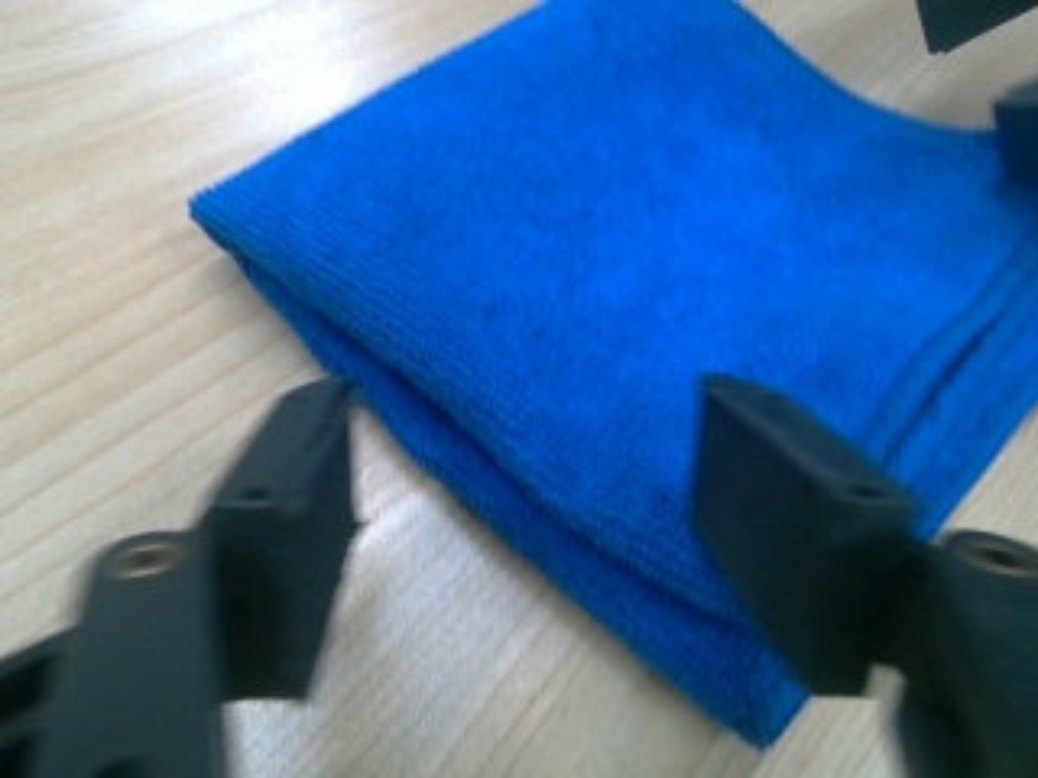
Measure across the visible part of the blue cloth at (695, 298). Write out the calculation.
Actual size ≈ 14.8 cm
Opposite edges: (415, 74), (955, 505)
Apparent size = √((955 − 415)² + (505 − 74)²) = 691 px
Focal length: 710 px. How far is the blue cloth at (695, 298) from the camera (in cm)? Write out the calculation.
Depth = focal length × actual size / apparent size = 710 × 14.8 / 691 = 15.2 cm
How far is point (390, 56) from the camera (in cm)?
21.0
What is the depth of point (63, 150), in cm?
18.0
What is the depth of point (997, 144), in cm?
17.6
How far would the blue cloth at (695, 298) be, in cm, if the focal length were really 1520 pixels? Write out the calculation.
Depth = focal length × actual size / apparent size = 1520 × 14.8 / 691 = 32.6 cm
